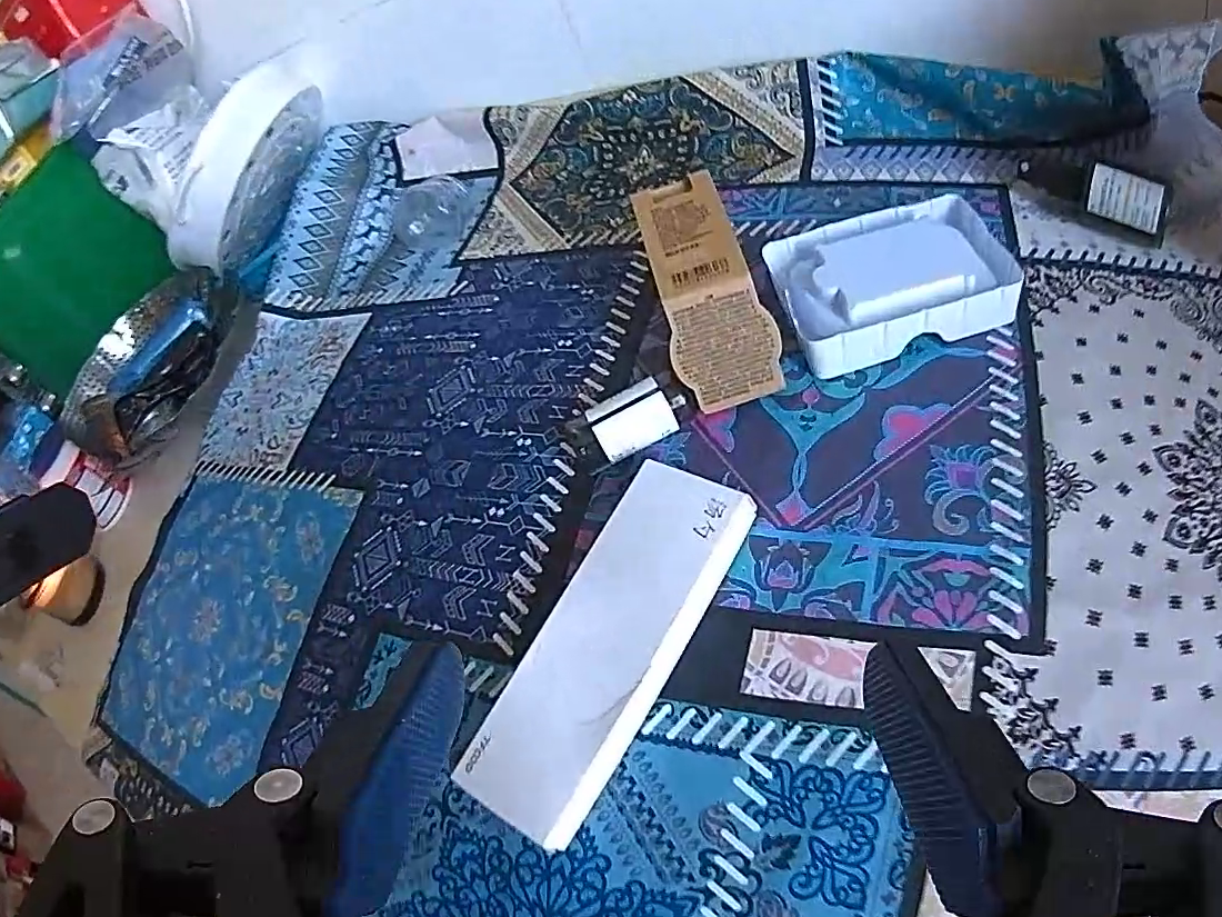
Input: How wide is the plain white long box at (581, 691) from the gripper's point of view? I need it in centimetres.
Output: 5.2
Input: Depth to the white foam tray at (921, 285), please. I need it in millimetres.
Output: 282
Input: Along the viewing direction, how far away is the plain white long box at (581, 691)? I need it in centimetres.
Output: 24.2
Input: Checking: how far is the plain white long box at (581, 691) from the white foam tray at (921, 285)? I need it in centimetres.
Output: 22.3
